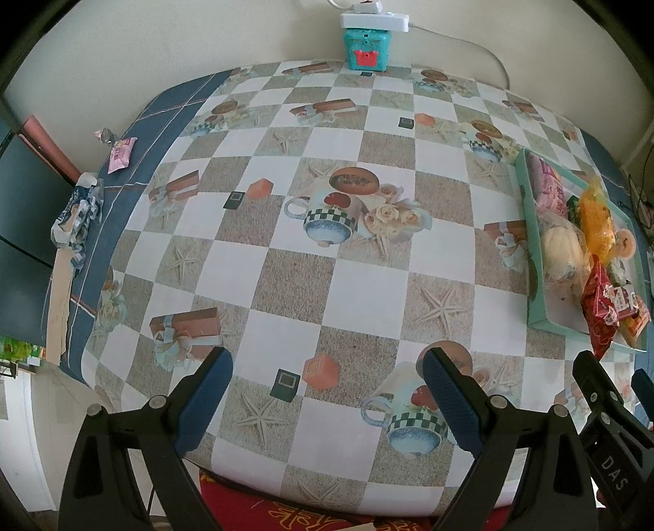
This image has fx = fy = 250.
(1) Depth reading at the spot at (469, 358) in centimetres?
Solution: 18.3
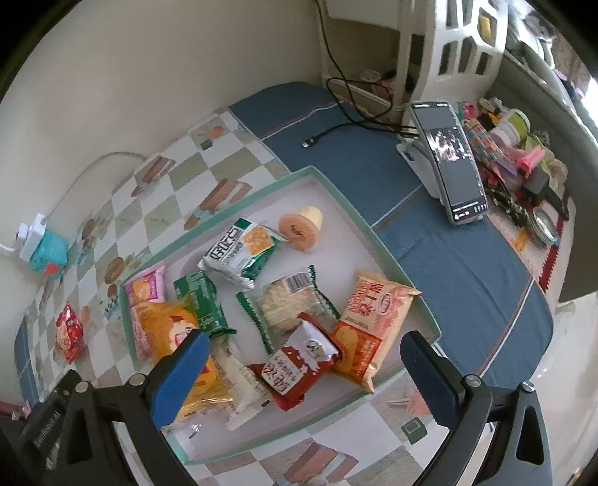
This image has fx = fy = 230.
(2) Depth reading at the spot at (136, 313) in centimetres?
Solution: 19.6
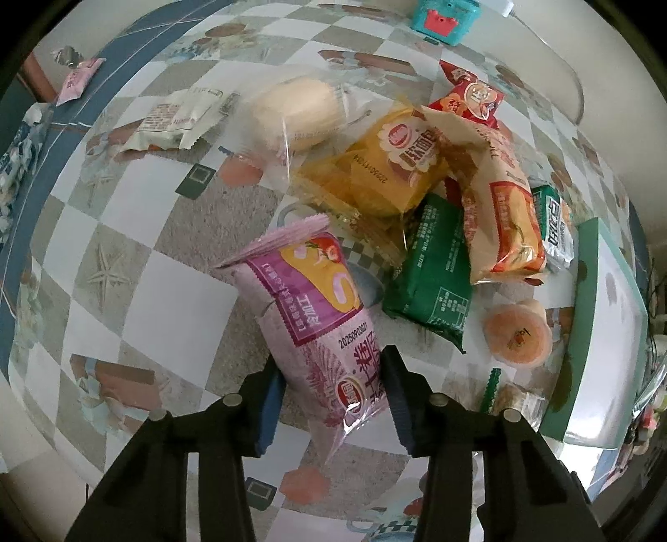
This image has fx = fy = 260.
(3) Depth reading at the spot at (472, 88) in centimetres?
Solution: 13.1
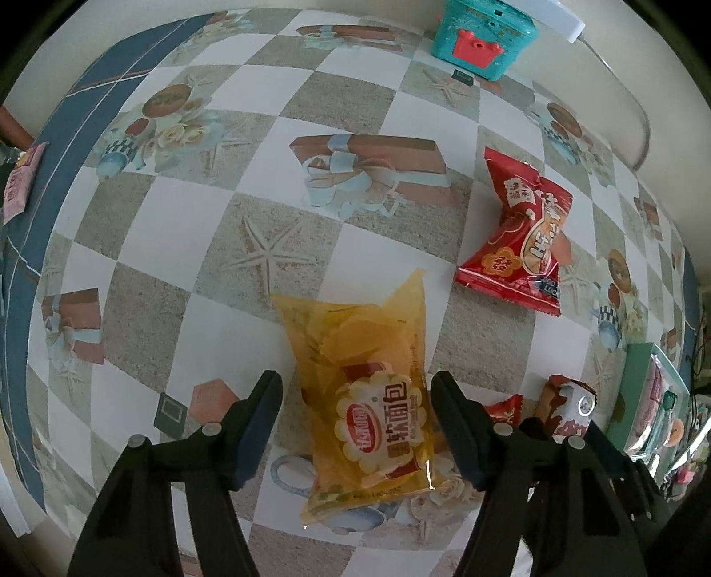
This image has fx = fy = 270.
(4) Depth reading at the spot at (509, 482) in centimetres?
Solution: 5.0
